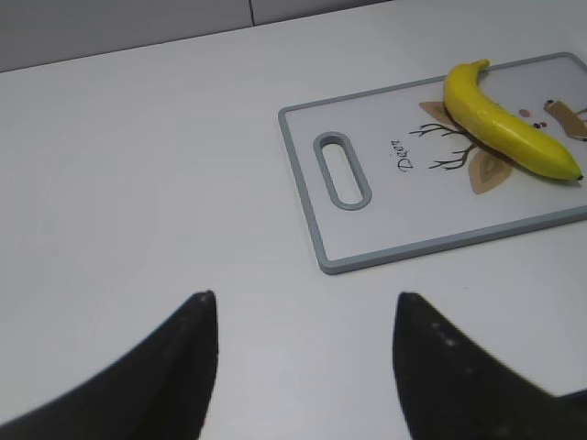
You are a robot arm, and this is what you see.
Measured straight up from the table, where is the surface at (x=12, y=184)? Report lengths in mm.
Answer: 0 mm
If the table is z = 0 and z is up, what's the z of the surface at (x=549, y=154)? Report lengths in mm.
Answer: 35 mm
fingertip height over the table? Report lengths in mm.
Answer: 225 mm
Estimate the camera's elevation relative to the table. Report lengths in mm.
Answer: 339 mm
